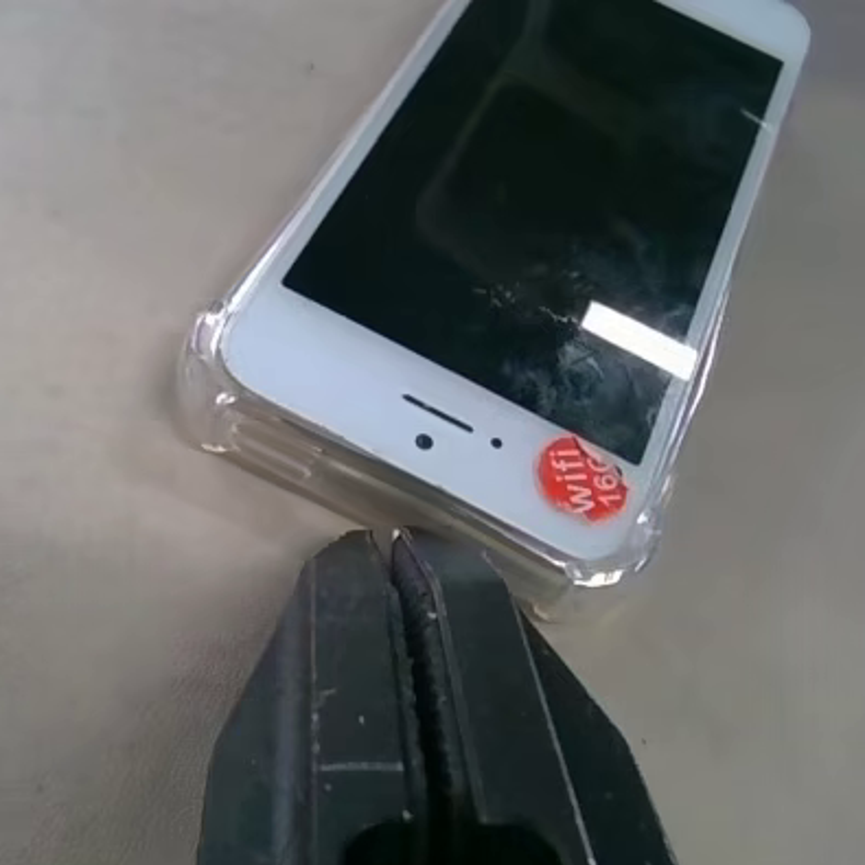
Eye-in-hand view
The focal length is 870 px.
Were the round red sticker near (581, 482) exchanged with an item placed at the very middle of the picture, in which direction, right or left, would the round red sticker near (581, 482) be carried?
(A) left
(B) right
(A) left
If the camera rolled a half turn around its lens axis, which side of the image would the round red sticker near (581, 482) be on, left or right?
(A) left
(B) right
(A) left
